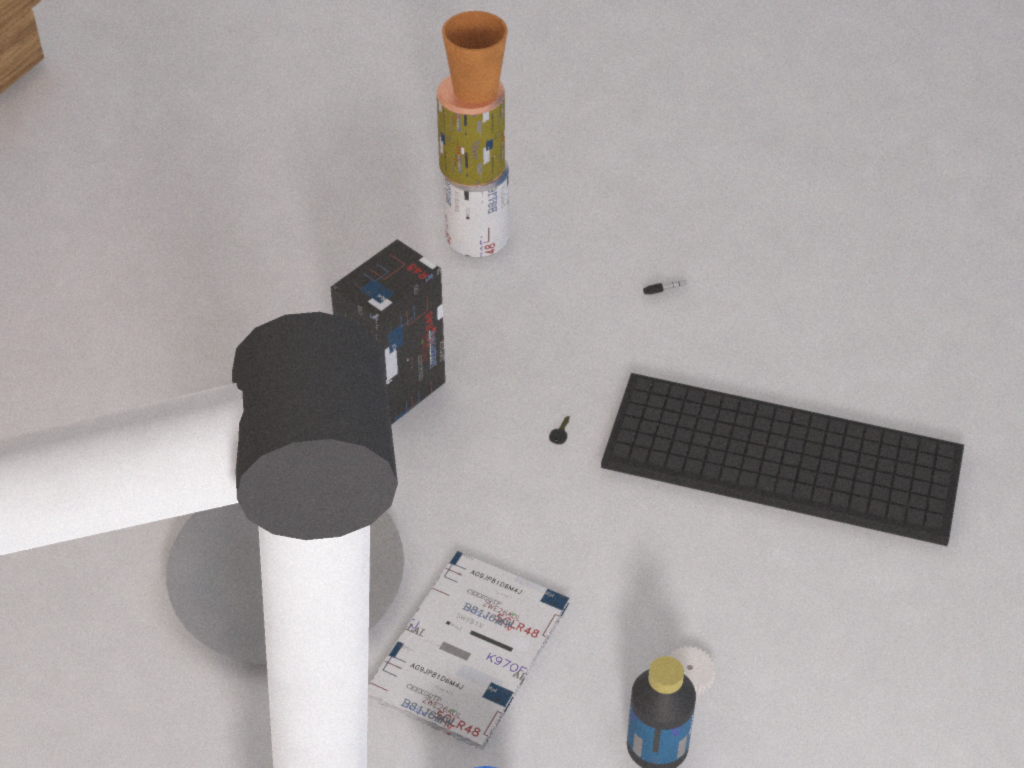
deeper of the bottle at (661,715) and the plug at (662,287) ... the plug
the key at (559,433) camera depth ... 6.1 ft
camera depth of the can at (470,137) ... 6.3 ft
